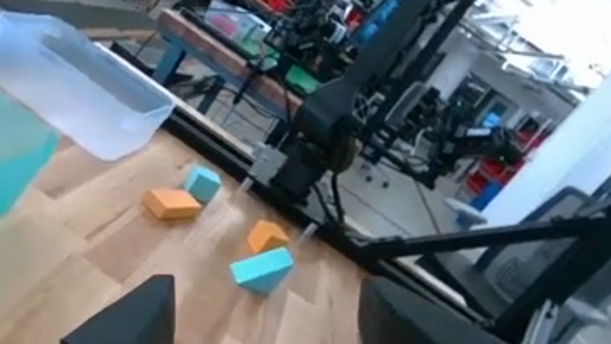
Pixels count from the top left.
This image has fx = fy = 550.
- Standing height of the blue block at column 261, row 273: 3.2 centimetres.
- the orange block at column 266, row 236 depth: 58.6 centimetres.
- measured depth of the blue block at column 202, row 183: 61.6 centimetres.
